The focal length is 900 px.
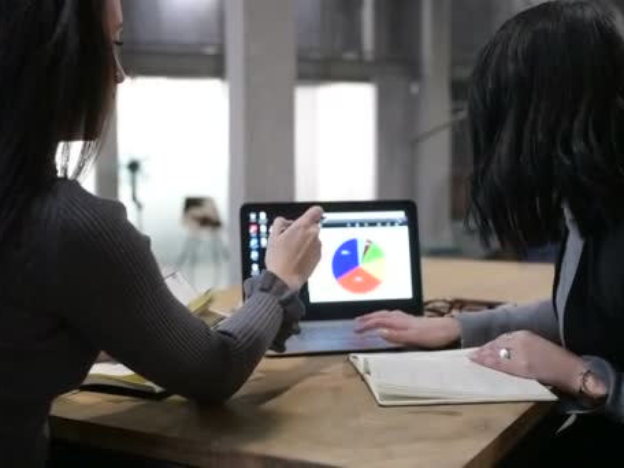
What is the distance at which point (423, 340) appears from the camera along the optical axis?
155 centimetres

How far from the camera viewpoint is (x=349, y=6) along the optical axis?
5200 mm

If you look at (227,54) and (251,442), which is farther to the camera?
(227,54)

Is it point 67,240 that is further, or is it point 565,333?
point 565,333

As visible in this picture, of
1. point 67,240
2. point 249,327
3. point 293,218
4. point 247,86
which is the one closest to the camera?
point 67,240

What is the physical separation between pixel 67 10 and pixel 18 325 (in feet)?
1.13

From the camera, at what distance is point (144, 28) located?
407 cm

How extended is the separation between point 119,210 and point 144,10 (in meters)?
3.26

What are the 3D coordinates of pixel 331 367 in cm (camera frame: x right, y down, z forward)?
(3, 21, 145)

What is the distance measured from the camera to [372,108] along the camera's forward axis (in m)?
5.55

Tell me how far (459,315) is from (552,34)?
54 cm

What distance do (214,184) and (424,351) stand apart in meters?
3.17

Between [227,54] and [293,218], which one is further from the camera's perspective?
[227,54]

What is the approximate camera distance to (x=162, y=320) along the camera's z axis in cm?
102

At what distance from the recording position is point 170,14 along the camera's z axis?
418 cm

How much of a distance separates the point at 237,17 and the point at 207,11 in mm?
1253

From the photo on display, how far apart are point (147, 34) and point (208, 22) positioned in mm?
355

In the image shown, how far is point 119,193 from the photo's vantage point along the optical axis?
4082 millimetres

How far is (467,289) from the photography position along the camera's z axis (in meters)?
2.25

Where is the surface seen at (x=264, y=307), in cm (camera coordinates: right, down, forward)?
(-6, 10, 117)

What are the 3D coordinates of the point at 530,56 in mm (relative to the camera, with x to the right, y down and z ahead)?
(316, -257, 1318)

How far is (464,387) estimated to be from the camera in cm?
126

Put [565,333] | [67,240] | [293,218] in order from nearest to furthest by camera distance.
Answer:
1. [67,240]
2. [565,333]
3. [293,218]
